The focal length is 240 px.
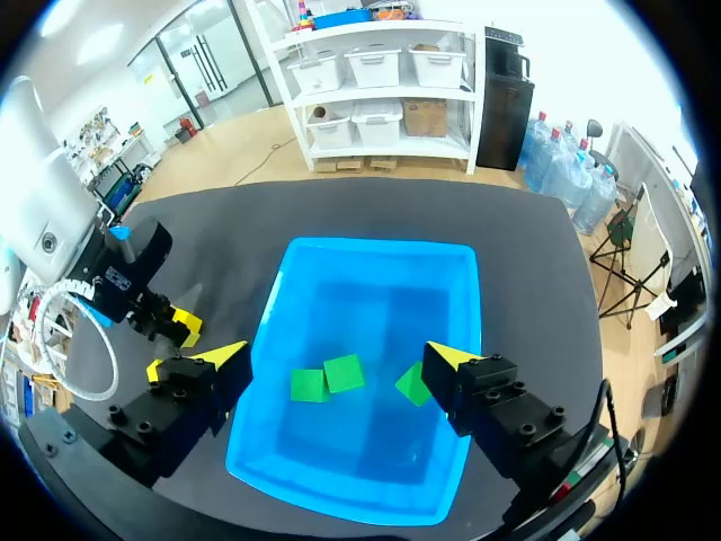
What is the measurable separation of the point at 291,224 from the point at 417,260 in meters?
0.207

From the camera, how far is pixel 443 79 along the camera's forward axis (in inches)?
34.73

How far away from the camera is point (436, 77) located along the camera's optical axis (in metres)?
0.883

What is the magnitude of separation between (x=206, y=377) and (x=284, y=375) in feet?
0.530

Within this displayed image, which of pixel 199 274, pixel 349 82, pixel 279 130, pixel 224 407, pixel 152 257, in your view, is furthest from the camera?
pixel 279 130

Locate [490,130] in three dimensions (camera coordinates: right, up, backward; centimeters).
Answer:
(86.9, 80.0, -107.4)

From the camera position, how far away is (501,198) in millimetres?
293

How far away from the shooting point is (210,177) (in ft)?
6.555

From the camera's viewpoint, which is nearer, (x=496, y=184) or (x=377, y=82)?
(x=377, y=82)

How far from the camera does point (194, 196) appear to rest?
1.555 ft

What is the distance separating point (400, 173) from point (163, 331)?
4.846ft

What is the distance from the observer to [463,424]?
63 millimetres

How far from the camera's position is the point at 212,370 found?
0.069 m

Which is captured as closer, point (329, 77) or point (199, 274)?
point (199, 274)

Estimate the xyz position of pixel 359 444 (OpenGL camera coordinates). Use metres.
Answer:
(0.013, -0.170, -0.175)

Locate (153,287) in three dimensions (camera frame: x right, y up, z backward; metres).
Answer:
(-0.369, -0.048, -0.346)

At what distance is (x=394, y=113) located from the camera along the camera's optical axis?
117.2 cm

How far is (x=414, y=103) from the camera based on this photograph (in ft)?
3.768

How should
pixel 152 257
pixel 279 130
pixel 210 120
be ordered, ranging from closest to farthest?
pixel 152 257
pixel 279 130
pixel 210 120

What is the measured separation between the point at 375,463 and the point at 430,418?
0.068 m

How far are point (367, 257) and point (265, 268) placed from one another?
0.160 m

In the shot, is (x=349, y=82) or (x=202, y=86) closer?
(x=349, y=82)

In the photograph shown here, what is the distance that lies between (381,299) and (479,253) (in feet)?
0.441
